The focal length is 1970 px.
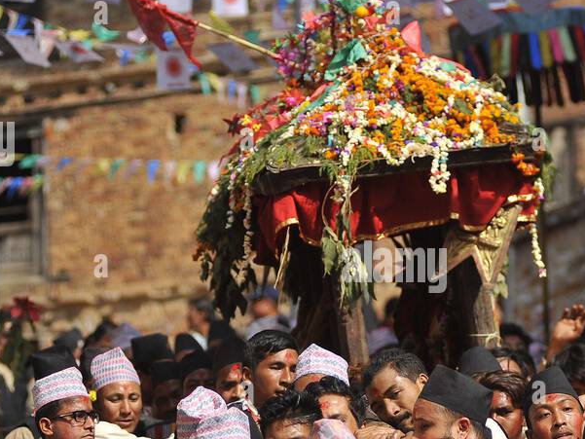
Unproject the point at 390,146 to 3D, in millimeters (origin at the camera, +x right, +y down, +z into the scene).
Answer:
(537, -398, 10768)

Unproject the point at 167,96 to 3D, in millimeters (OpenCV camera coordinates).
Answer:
(-1603, -1579, 25642)

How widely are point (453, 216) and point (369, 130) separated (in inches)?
27.1

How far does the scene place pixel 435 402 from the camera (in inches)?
349

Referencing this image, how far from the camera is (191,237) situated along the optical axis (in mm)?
25243

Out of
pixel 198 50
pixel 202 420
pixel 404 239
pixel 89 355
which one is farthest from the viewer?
pixel 198 50

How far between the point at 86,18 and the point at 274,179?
49.9 feet

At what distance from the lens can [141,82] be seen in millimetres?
25810

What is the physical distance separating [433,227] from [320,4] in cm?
148

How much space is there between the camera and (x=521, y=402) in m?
9.87

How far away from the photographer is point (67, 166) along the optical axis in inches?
1020

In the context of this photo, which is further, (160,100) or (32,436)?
(160,100)

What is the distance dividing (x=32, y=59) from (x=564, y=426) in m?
7.75

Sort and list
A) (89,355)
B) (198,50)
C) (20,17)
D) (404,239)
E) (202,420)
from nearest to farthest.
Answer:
(202,420) < (89,355) < (404,239) < (20,17) < (198,50)

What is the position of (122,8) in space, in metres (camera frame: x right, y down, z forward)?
(-2.20, -2.73, 25.84)

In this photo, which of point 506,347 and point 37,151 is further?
point 37,151

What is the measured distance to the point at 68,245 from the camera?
85.1 feet

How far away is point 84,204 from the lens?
25994 mm

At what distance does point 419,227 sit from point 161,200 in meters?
14.7

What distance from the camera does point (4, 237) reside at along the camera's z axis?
26.5 m

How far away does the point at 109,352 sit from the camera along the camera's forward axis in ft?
31.9

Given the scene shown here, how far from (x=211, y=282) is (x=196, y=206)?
13824mm

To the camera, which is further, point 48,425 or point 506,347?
point 506,347
